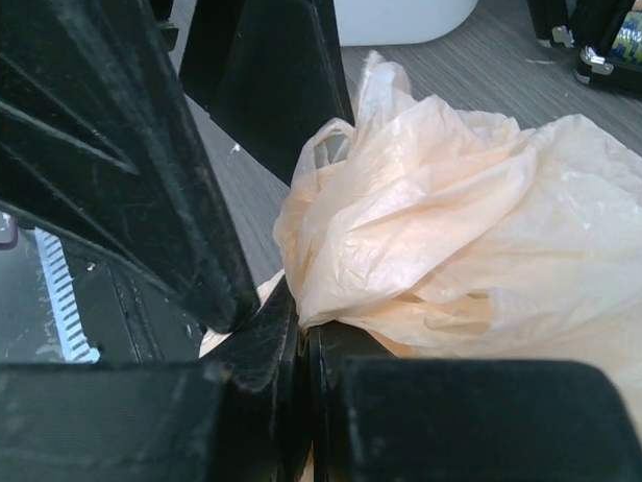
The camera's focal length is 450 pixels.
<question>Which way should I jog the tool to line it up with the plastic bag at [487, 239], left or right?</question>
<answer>right</answer>
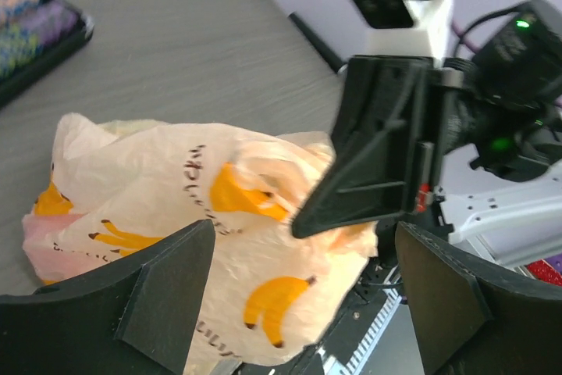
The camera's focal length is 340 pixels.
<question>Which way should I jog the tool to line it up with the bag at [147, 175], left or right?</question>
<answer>left</answer>
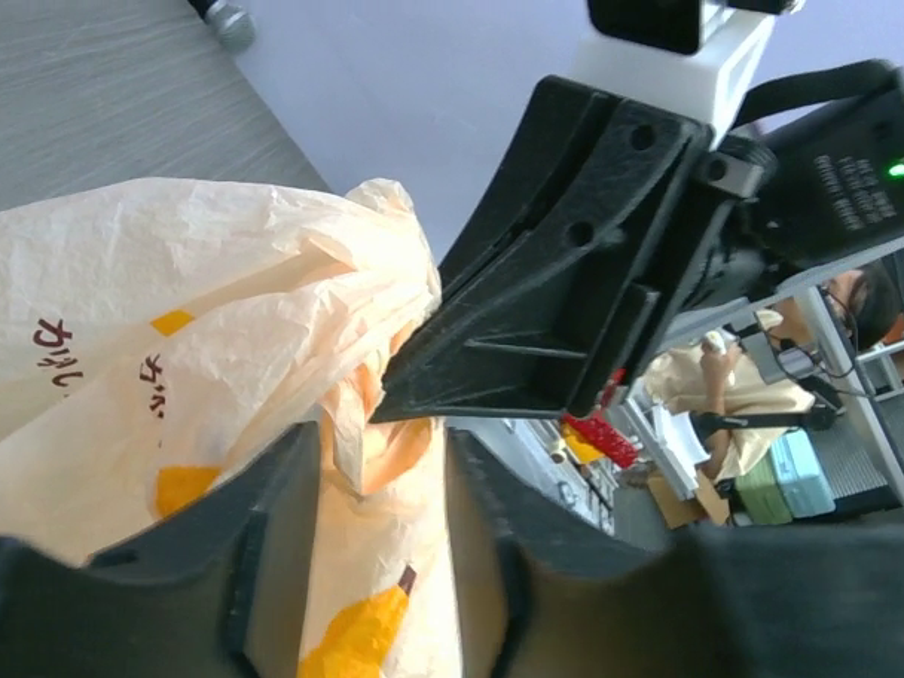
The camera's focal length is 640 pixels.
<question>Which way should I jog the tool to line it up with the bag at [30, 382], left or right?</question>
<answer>left</answer>
